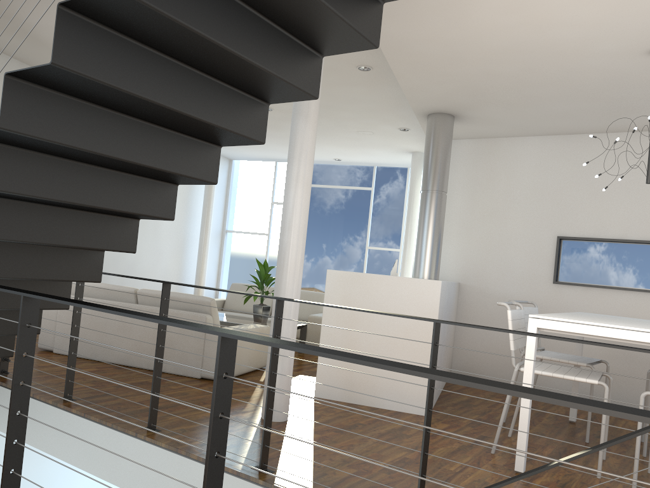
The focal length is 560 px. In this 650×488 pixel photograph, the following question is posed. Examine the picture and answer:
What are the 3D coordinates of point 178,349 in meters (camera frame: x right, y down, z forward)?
(-1.03, 0.63, 3.94)

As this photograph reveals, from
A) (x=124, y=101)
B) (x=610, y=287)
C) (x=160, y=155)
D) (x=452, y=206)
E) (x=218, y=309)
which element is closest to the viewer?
(x=124, y=101)

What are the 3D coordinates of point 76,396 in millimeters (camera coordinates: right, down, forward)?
(-1387, 766, 3141)

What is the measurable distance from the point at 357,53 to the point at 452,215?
1.95 m

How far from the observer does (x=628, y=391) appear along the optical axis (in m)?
4.45

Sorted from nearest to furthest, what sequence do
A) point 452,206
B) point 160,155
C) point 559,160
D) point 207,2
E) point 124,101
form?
point 207,2 < point 124,101 < point 160,155 < point 559,160 < point 452,206

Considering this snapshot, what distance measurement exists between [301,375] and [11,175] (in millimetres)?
2870

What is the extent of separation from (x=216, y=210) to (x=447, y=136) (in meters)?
4.82

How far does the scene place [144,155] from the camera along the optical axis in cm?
211

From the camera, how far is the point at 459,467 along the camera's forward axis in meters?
2.58

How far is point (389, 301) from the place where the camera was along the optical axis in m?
3.59

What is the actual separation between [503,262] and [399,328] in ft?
6.31

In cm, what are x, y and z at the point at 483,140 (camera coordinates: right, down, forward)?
(147, -110, 524)

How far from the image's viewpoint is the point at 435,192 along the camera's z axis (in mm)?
4555

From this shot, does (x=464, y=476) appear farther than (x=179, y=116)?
Yes

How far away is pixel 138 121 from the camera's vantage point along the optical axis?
2074mm

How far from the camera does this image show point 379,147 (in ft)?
22.8

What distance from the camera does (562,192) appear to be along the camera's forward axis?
483 cm

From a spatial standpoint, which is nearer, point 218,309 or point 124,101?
point 124,101

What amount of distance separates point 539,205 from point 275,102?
337 centimetres

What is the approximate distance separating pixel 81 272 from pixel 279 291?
1.00 metres

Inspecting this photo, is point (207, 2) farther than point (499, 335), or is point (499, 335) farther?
point (499, 335)

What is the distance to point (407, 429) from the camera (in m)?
3.13
